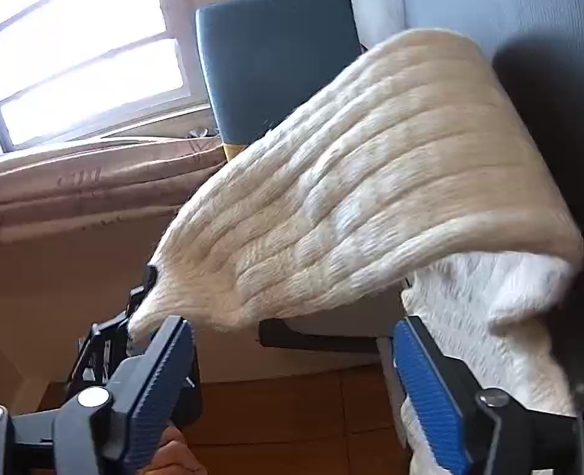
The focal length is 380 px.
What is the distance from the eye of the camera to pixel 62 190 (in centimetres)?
112.5

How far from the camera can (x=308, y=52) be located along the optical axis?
0.80 m

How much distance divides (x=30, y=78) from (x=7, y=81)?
14.1cm

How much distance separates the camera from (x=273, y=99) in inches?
35.15

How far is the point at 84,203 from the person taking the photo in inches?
45.68

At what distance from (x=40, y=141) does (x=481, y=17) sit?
1622 mm

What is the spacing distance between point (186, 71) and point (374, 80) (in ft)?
3.93

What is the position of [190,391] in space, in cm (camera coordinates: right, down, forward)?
(-8.8, 13.6, 30.7)

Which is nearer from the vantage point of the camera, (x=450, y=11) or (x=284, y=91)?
(x=450, y=11)

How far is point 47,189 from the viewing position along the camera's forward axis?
1120mm

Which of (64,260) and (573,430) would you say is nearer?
(573,430)

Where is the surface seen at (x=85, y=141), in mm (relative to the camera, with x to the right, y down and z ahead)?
(-706, -319, 1134)

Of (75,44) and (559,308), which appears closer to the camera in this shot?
(559,308)

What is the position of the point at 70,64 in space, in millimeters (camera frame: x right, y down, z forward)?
(-828, -630, 1133)

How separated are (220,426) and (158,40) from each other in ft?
5.52

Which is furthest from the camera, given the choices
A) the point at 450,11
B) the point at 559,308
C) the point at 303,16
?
the point at 303,16

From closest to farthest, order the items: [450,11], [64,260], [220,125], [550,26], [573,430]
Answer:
[573,430]
[550,26]
[450,11]
[220,125]
[64,260]

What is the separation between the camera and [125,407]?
7.1cm

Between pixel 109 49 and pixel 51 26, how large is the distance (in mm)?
286

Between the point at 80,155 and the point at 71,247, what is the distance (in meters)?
0.47

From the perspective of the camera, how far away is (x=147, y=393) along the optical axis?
7.8 cm

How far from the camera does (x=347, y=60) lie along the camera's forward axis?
0.79 meters

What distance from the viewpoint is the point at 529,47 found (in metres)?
0.12
